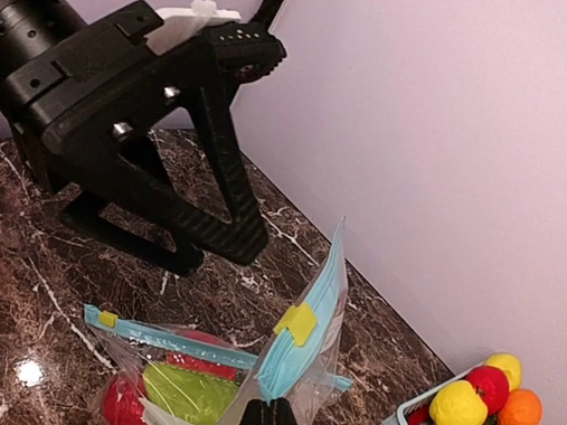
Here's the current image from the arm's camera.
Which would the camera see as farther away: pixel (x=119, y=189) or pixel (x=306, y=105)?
pixel (x=306, y=105)
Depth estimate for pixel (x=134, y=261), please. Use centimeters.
47.6
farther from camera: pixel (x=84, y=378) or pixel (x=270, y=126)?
pixel (x=270, y=126)
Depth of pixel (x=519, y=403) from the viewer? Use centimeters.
43.9
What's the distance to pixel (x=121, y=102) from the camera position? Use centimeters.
10.5
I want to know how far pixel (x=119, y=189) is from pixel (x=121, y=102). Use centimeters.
2.6
